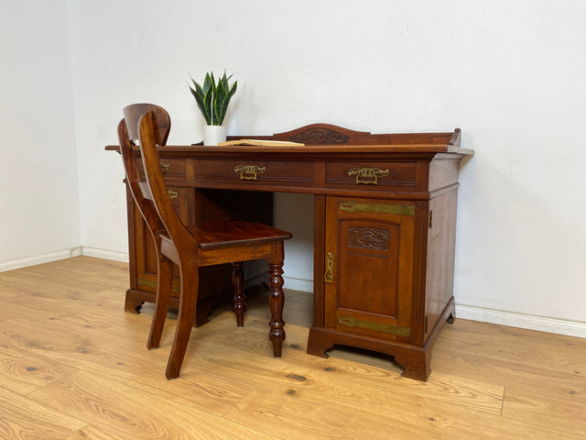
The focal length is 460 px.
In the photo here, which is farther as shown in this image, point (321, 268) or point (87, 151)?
point (87, 151)

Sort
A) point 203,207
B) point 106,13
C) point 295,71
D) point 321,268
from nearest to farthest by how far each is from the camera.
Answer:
point 321,268 < point 203,207 < point 295,71 < point 106,13

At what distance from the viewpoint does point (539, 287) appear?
1957 mm

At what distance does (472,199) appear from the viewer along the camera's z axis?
2.04 metres

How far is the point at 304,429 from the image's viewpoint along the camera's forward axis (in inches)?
49.0

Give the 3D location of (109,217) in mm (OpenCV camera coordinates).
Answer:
(-1282, -16, 3182)

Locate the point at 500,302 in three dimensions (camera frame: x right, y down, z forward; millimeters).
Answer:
(926, 366, 2035)

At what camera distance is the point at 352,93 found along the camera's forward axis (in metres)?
2.21

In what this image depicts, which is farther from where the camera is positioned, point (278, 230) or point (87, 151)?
point (87, 151)

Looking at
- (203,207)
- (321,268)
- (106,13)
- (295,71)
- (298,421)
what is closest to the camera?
(298,421)

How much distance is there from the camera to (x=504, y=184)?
1971mm

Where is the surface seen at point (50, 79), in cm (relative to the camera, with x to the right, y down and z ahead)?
(-163, -94, 306)

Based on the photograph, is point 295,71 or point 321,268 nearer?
point 321,268

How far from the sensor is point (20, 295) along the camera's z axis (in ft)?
7.86

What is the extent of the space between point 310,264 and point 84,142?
1.91m

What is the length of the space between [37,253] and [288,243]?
70.2 inches

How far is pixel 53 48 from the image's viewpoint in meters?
3.06

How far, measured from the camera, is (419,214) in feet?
4.87

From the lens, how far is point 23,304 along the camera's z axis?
225 centimetres

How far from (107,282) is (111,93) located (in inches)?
50.0

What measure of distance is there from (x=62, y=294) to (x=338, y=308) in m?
1.58

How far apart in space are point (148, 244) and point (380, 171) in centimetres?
116

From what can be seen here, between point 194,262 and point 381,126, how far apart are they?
3.80ft
